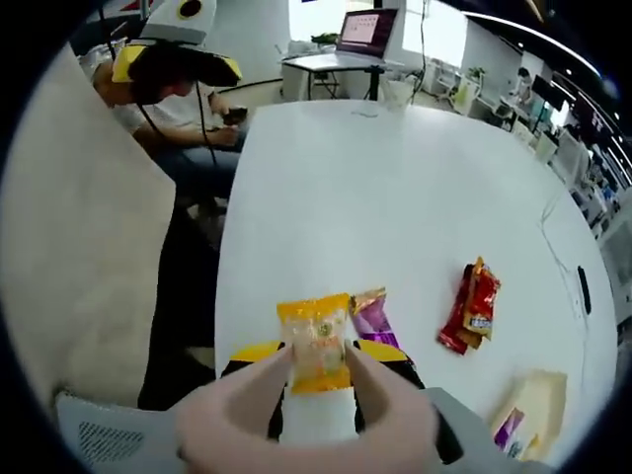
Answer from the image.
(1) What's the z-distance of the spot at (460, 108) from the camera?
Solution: 2.400 m.
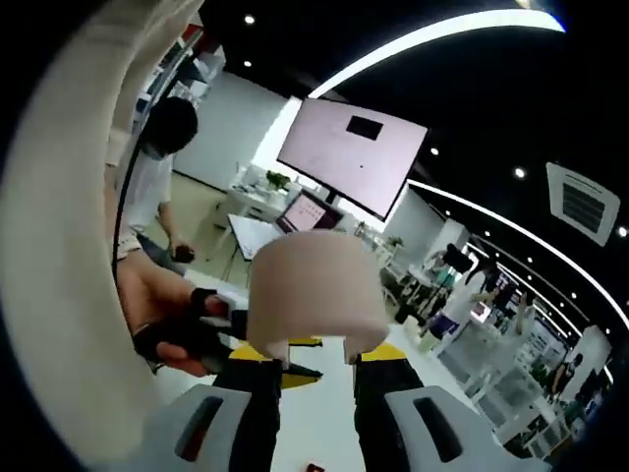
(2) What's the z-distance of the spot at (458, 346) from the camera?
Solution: 1.274 m.
